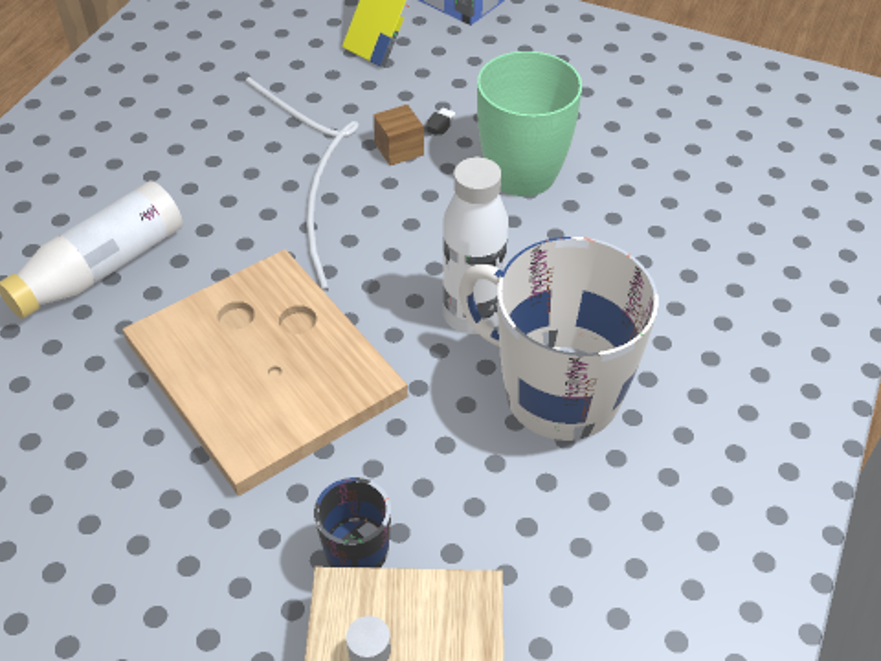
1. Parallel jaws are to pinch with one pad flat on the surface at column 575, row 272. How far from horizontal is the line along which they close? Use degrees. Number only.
4
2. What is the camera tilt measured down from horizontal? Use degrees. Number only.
50
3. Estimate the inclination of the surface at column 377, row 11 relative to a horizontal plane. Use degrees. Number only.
52
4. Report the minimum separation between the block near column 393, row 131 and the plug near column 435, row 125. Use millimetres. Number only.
14
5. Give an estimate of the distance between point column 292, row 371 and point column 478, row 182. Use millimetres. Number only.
182
